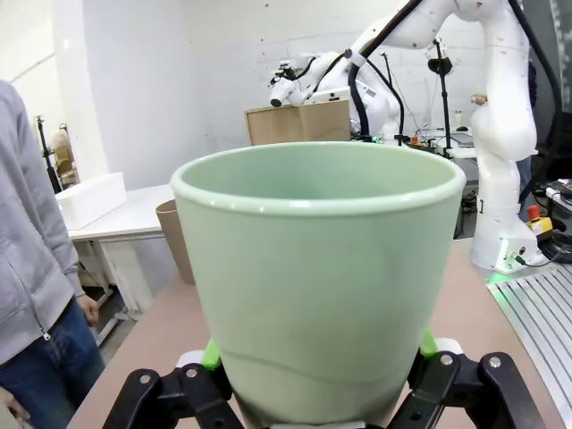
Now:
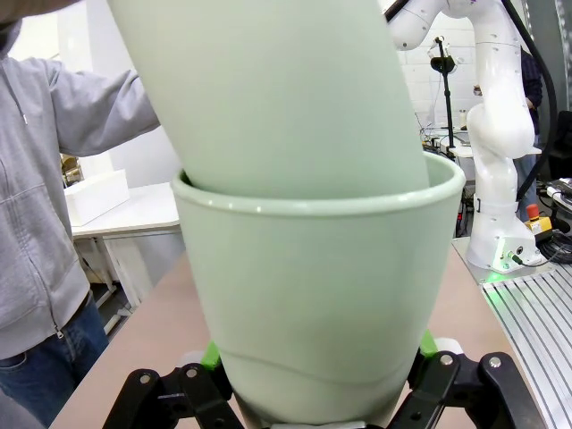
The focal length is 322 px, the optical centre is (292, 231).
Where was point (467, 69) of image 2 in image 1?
[464, 70]
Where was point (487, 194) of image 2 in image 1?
[490, 195]
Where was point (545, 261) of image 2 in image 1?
[547, 261]
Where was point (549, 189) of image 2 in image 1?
[548, 189]
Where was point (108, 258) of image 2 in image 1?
[104, 261]
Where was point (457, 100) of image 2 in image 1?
[453, 101]
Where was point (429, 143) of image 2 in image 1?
[425, 144]
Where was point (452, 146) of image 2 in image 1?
[449, 147]
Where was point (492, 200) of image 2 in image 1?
[494, 202]
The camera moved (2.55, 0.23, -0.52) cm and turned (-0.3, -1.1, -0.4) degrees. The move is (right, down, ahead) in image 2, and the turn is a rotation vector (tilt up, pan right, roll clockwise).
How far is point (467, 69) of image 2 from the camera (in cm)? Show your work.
Match in image 1: (464, 70)
Lens distortion: too large to triangulate
Depth by eye ≈ 285.8 cm
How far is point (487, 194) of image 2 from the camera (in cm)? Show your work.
Match in image 1: (490, 195)
Lens distortion: too large to triangulate
Depth by eye ≈ 66.7 cm
